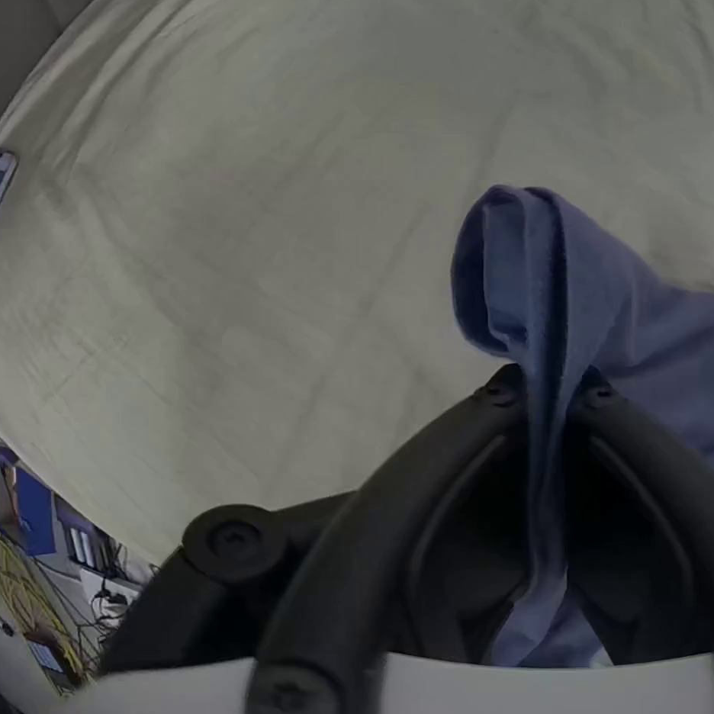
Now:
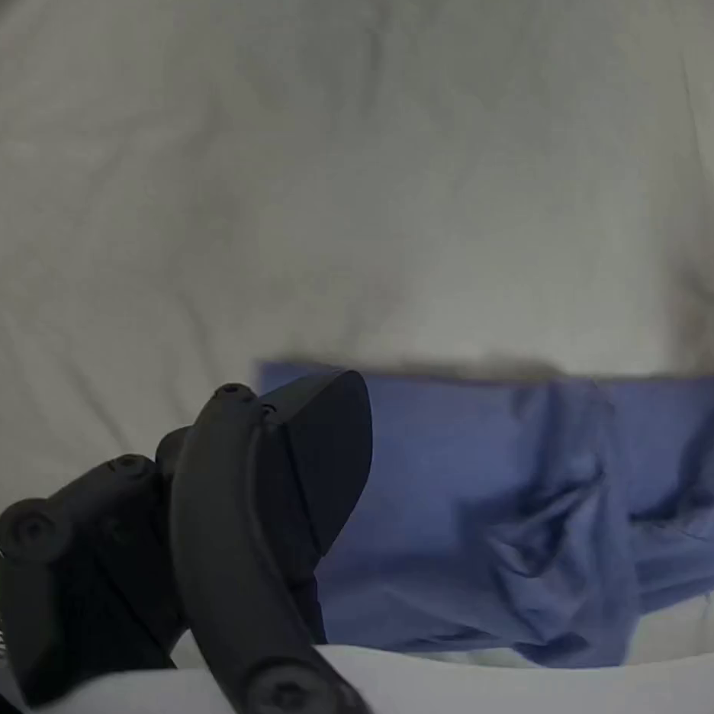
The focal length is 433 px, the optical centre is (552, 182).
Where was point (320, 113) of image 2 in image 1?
[684, 88]
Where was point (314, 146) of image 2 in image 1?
[693, 117]
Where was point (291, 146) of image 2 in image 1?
[675, 115]
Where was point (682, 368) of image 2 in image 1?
out of view
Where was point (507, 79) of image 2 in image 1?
out of view
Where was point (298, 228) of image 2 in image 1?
[708, 184]
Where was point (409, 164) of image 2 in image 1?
out of view
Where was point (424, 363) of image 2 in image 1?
out of view
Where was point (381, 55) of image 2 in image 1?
[704, 42]
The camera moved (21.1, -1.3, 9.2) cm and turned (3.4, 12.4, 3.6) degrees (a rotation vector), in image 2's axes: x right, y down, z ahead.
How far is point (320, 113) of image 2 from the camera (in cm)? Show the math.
Same point in image 1: (684, 88)
Lens distortion: too large to triangulate
Depth by eye ≈ 30.3 cm
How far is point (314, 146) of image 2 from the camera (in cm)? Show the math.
Same point in image 1: (693, 117)
Lens distortion: too large to triangulate
Depth by eye ≈ 28.5 cm
